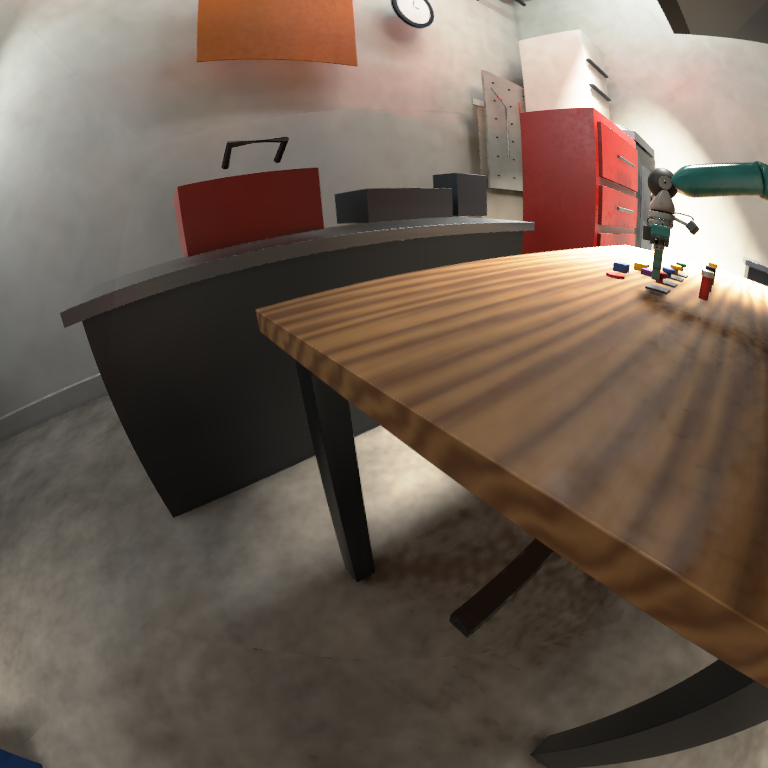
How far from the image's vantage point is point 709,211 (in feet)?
8.021

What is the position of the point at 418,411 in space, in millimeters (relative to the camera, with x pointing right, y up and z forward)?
(28, -23, 286)

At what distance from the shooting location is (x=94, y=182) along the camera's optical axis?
163.8 centimetres

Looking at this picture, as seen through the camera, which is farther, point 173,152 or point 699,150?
point 699,150

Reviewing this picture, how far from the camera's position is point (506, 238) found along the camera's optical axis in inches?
69.14

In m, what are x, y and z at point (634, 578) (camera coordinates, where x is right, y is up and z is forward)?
(0.148, -0.115, 0.147)

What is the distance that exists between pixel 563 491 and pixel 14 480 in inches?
107.55

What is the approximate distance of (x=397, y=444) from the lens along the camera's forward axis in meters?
1.551

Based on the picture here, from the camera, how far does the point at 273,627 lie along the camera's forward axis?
32.02 inches

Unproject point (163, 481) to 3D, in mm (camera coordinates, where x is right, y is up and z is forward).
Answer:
(-834, -369, 1110)

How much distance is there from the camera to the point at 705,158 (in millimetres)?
2181

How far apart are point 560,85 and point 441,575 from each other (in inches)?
190.48

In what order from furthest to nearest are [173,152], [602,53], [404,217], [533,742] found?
[602,53]
[173,152]
[404,217]
[533,742]

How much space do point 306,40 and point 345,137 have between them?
40.72 inches

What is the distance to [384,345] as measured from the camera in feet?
1.356

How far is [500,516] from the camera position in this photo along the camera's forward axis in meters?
1.140

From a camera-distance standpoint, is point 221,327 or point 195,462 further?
point 195,462

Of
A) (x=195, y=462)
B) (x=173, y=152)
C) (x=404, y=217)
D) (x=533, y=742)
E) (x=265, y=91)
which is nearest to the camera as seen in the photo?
(x=533, y=742)

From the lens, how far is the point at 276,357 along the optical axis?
4.060 feet

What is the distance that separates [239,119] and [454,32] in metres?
3.011

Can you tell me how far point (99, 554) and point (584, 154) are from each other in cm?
339.2

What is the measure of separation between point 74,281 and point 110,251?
14.54 inches

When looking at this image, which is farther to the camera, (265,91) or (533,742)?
(265,91)
